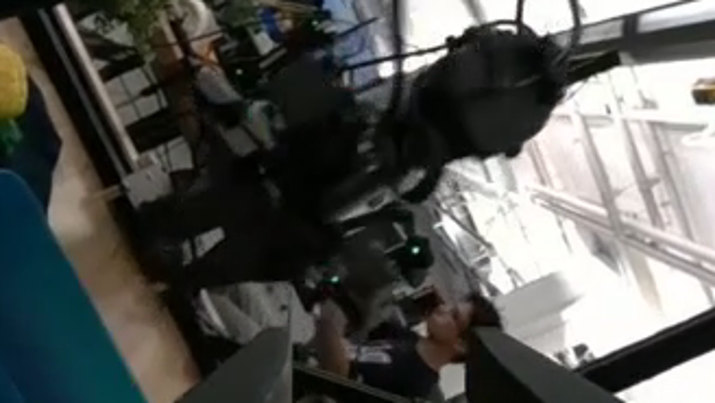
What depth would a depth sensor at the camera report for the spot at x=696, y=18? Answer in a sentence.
In camera coordinates, the spot at x=696, y=18 has a depth of 2.47 m.
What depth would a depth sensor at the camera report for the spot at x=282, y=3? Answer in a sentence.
In camera coordinates, the spot at x=282, y=3 has a depth of 3.49 m.
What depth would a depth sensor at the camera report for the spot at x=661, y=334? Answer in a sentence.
In camera coordinates, the spot at x=661, y=334 has a depth of 0.76 m.
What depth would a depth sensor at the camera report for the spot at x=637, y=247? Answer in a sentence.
In camera coordinates, the spot at x=637, y=247 has a depth of 4.43 m.
